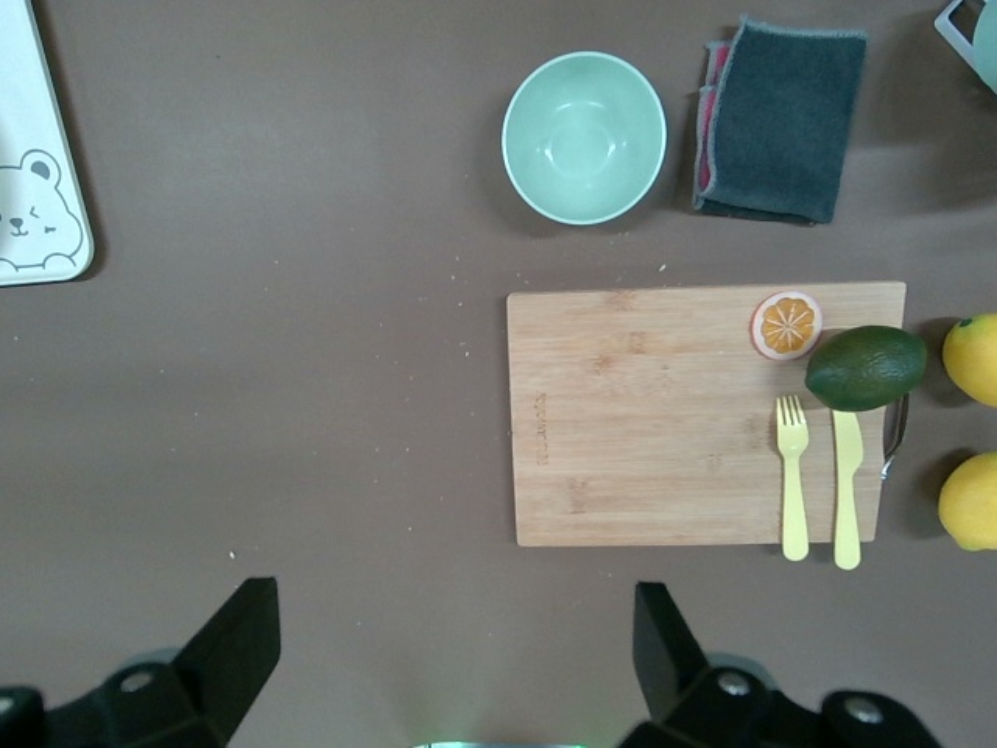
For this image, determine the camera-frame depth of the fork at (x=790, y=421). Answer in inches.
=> Looks like 20.2 in.
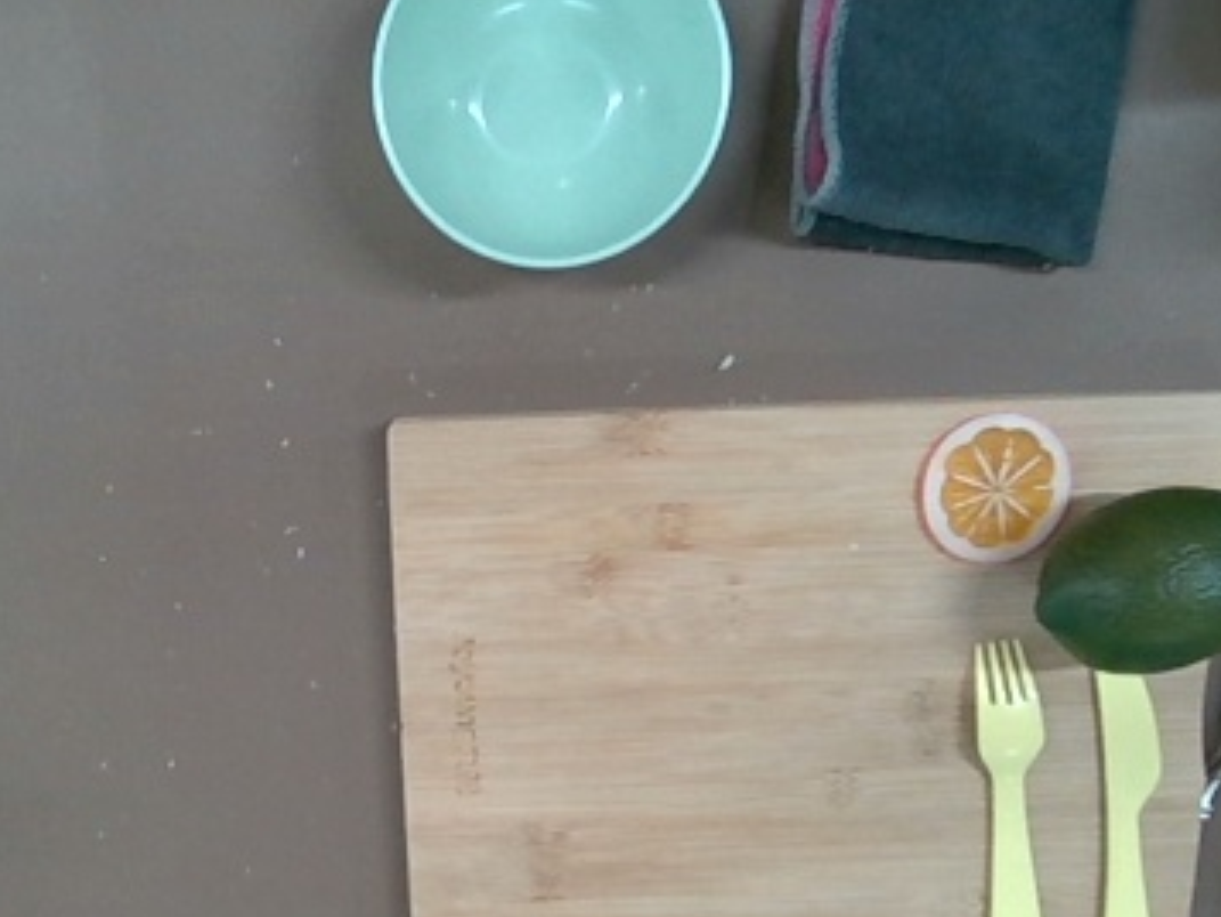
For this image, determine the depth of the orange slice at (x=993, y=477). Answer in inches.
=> Looks like 19.8 in.
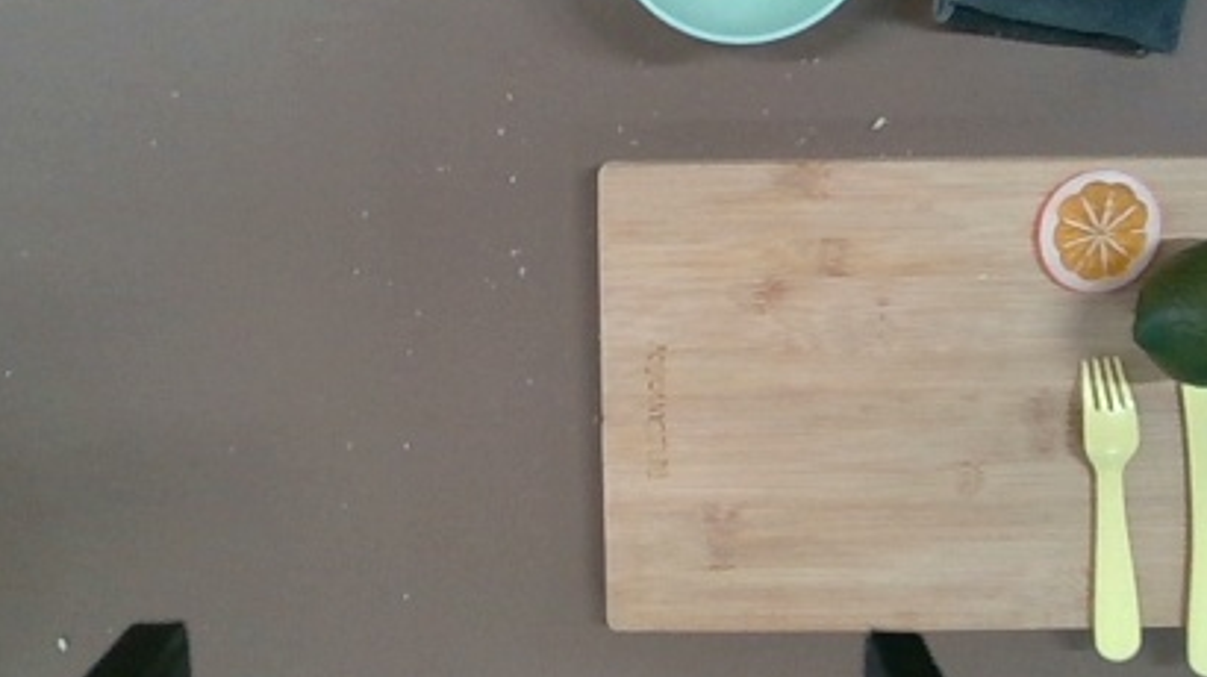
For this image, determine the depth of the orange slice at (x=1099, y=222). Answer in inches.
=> Looks like 20.7 in.
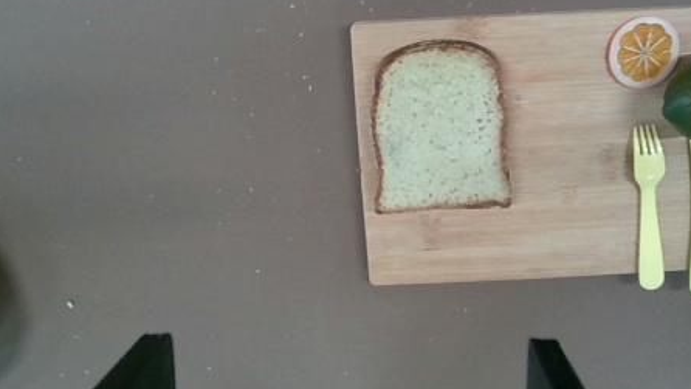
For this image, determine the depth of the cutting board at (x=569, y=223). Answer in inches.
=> Looks like 20.9 in.
